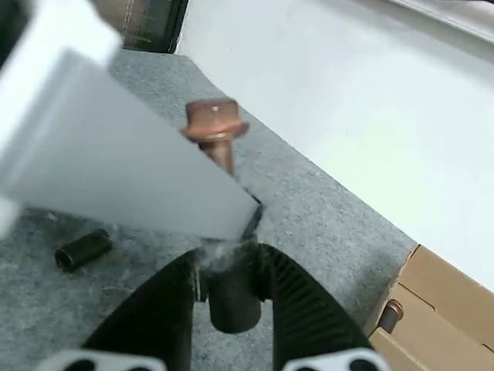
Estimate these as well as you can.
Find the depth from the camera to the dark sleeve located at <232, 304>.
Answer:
4 inches.
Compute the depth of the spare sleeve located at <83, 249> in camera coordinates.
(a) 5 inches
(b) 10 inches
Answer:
b
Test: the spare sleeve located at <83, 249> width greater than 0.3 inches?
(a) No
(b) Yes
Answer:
b
